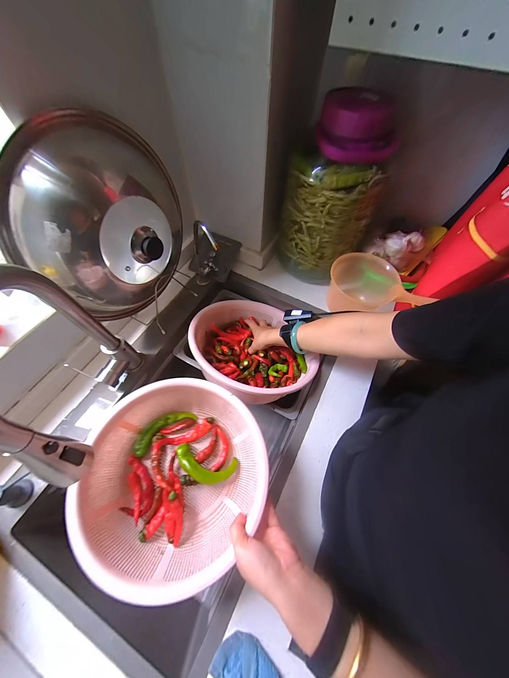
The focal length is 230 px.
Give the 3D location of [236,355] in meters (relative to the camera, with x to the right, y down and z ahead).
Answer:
(-0.049, 0.045, 0.624)

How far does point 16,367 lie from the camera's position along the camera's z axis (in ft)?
2.374

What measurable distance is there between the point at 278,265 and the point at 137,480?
2.067 feet

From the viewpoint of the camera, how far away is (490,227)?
0.394 meters

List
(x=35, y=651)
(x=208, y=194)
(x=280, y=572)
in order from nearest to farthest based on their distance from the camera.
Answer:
(x=280, y=572), (x=35, y=651), (x=208, y=194)

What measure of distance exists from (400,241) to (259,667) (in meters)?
0.793

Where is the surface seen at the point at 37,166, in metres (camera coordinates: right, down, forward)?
(-0.344, -0.274, 0.369)

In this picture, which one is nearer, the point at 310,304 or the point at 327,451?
the point at 327,451

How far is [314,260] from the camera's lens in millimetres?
597

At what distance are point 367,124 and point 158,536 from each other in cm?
77.2

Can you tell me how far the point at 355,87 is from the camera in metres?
0.428

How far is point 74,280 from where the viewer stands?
40.0cm

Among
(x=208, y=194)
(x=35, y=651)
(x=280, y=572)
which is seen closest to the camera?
(x=280, y=572)

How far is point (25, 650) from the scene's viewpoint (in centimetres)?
32.7

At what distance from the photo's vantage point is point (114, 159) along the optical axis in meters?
0.395

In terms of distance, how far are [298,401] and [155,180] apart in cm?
56.8

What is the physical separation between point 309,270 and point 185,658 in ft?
2.492

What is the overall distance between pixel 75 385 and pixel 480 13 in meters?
0.856

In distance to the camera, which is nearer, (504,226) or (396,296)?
(504,226)

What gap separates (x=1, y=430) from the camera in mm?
217

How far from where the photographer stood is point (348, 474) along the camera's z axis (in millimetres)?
361

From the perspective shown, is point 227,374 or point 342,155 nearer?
point 342,155

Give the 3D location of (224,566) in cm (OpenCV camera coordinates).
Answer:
(-3.9, 29.3, 29.8)
